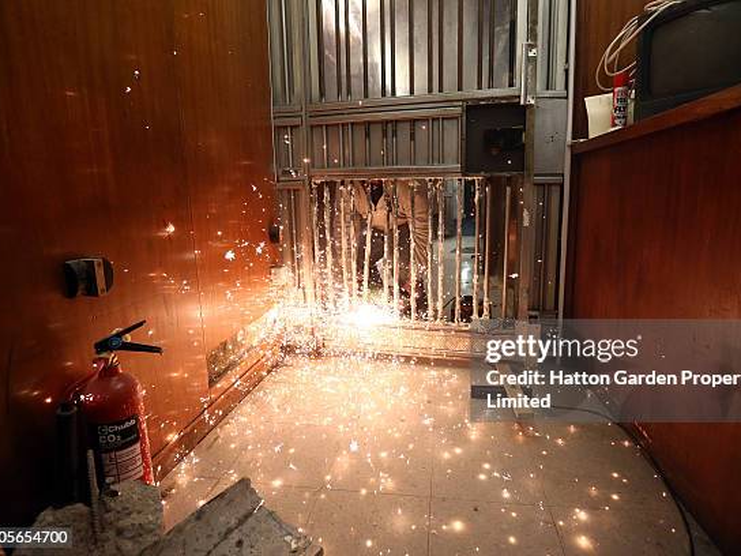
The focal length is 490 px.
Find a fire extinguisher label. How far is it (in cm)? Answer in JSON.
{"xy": [119, 450], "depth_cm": 133.0}
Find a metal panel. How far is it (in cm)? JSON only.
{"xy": [382, 141], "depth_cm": 251.2}
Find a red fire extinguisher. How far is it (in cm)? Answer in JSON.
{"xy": [117, 413], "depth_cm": 132.5}
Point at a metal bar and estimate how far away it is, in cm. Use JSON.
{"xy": [459, 248], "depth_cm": 253.2}
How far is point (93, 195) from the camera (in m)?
1.395
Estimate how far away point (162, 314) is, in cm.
166.6
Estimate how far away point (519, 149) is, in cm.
205.1
